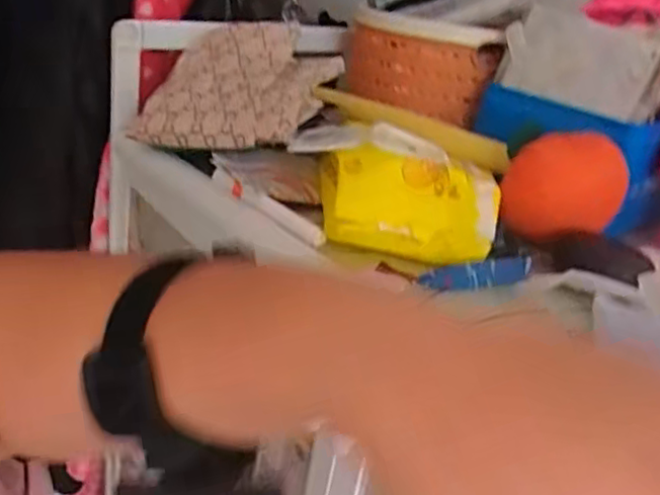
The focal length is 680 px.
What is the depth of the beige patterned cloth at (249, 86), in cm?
55.1
